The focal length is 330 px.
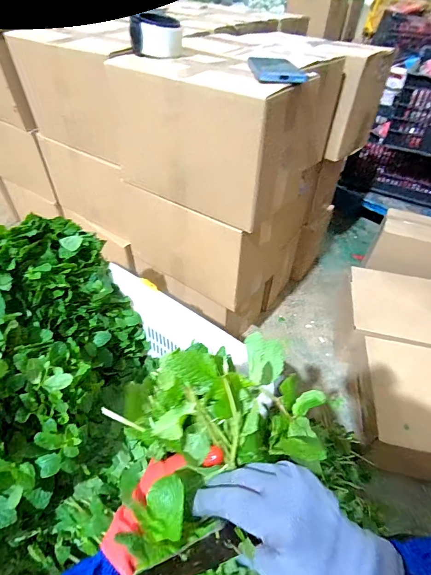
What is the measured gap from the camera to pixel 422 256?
110.7 centimetres

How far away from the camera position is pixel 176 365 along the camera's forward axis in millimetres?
295

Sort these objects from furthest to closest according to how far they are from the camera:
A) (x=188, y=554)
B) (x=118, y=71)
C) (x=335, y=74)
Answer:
(x=335, y=74) → (x=118, y=71) → (x=188, y=554)

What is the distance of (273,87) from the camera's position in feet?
1.677

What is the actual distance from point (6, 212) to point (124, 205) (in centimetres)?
96.1

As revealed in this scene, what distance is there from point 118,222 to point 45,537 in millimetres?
713

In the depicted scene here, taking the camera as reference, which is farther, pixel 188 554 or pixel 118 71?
pixel 118 71

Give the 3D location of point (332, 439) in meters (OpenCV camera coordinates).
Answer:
(0.268, 0.347, 0.765)

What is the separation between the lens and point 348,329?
92.5 cm

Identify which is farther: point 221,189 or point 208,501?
point 221,189

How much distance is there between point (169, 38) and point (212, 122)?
0.224 metres

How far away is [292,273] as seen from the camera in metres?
1.266

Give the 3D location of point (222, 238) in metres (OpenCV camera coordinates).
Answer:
(0.015, -0.100, 0.688)

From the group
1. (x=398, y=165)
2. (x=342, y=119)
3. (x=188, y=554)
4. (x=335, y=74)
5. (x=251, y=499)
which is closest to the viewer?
(x=188, y=554)

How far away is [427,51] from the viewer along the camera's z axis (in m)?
1.725

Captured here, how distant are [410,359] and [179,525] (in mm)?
801

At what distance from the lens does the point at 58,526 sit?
0.499m

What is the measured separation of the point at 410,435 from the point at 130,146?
856 millimetres

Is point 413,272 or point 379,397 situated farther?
point 413,272

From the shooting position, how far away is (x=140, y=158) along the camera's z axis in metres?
0.719

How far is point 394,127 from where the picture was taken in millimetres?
1308

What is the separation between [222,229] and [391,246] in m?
0.743

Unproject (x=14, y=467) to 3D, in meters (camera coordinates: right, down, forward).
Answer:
(-0.261, 0.233, 0.435)
